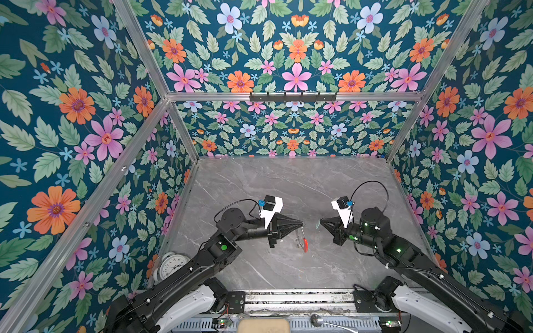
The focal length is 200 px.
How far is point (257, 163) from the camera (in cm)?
120.7
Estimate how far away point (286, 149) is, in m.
1.229
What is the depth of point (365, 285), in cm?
79.9
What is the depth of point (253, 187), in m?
1.094
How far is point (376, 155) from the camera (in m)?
1.267
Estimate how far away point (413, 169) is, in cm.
105.6
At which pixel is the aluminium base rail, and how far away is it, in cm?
(343, 301), 76.7 cm
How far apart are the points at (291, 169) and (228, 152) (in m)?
0.405
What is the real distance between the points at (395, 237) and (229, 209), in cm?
47.2
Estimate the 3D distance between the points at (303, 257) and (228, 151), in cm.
74.8
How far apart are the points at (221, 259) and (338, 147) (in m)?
0.939
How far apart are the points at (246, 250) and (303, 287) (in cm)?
27.7
